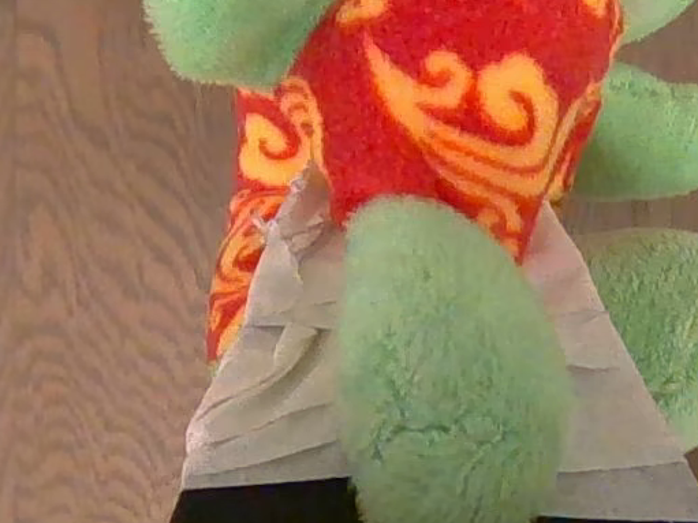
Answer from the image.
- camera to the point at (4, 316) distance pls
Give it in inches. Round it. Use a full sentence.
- The distance from the camera to the point at (4, 316) is 23 in.
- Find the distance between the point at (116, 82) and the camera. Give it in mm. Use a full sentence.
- The distance between the lens and the point at (116, 82) is 585 mm.
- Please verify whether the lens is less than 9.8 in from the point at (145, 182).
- Nope.
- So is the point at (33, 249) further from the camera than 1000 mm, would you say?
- Nope.
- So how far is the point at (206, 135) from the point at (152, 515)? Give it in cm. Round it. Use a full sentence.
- distance from the point at (206, 135) to the point at (152, 515) is roughly 26 cm
